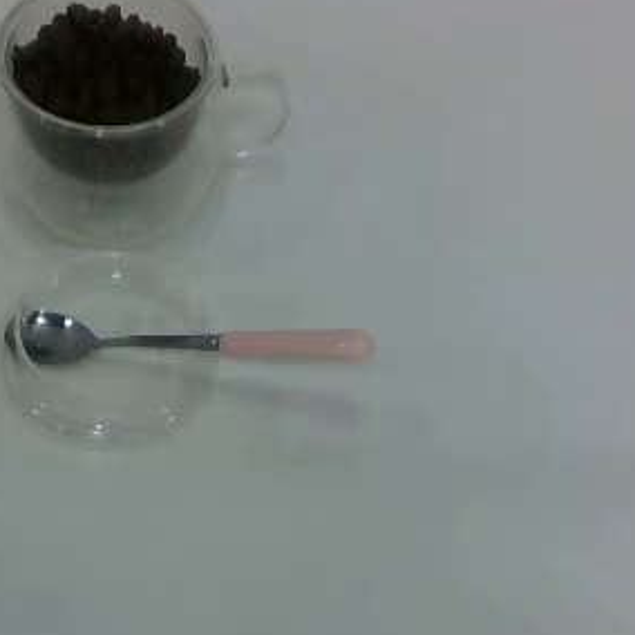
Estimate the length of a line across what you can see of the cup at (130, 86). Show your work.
Real size ≈ 11.0 cm
Opposite edges: (20, 197), (202, 15)
Size in the image = √((202 - 20)² + (197 - 15)²) = 257 px
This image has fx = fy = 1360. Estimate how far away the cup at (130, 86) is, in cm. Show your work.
Depth = focal length · real size / size in the image = 1360 · 11.0 / 257 = 58.2 cm
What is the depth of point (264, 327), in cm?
56.4
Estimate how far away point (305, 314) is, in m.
0.568
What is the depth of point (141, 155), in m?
0.543
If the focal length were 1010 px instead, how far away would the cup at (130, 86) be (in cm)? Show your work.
Depth = focal length · real size / size in the image = 1010 · 11.0 / 257 = 43.2 cm
